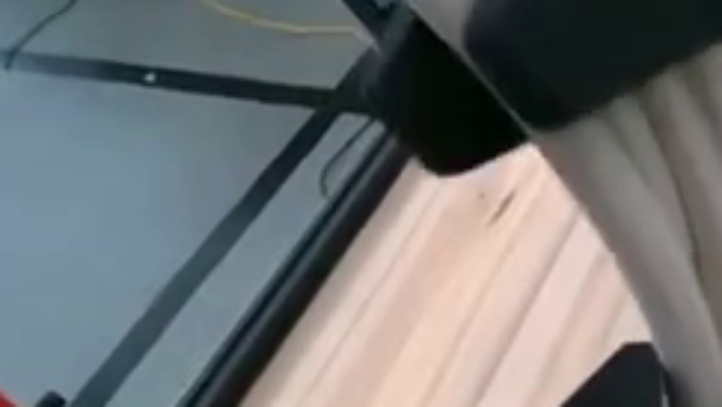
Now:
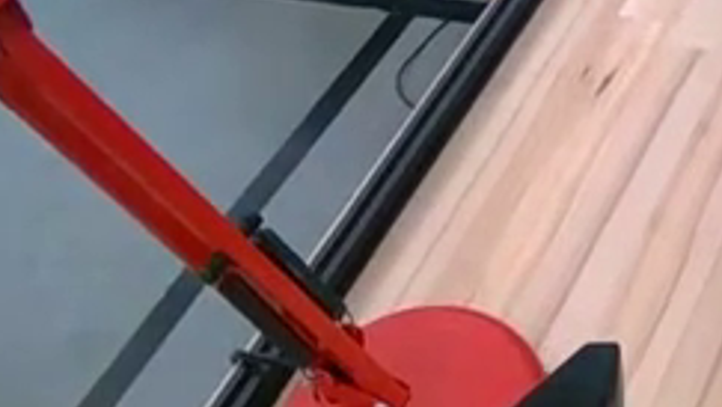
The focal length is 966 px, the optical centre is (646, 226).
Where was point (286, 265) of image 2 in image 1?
out of view
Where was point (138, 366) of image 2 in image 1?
out of view
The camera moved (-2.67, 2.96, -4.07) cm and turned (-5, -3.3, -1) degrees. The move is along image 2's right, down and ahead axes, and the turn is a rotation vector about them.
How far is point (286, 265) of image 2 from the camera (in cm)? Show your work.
Same point in image 1: out of view, so can't triangulate
Depth ≈ 38.3 cm
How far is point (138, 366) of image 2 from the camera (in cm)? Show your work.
Same point in image 1: out of view, so can't triangulate
Depth ≈ 172.7 cm
